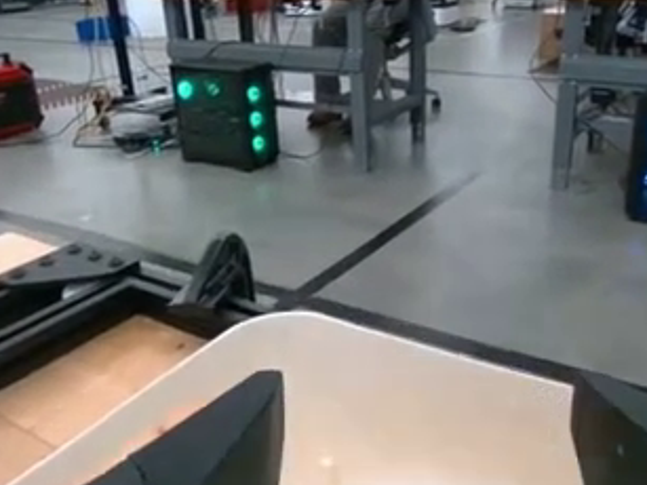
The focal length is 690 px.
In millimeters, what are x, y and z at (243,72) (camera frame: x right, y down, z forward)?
(-342, -738, 3054)

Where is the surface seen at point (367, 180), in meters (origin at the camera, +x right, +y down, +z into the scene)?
(0.202, -0.271, 3.019)

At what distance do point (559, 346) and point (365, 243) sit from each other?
0.85m

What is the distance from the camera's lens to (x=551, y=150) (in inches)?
127.54

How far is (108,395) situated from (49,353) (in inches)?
2.15

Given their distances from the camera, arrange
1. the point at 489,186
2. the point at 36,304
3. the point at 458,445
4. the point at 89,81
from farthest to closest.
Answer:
the point at 89,81
the point at 489,186
the point at 36,304
the point at 458,445

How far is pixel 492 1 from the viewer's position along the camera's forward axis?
5.05 meters

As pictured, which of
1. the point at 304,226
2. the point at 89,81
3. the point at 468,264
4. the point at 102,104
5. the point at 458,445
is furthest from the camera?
the point at 89,81

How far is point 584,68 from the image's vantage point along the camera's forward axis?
2671 mm

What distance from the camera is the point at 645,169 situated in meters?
2.51

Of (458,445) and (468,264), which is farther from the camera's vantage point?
(468,264)

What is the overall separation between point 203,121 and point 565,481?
125.95 inches

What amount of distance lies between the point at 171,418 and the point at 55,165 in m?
3.41

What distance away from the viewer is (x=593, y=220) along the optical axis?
100.00 inches

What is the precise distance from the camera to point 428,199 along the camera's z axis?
2.79 meters

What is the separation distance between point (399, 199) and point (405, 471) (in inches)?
102.25

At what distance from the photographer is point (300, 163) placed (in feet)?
10.71

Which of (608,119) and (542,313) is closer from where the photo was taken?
(542,313)

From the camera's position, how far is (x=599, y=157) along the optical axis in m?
3.15

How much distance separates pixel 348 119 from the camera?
11.135ft

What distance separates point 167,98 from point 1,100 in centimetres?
89.9

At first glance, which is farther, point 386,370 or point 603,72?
point 603,72

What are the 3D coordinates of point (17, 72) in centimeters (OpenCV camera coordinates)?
(-162.2, -90.1, 381.0)
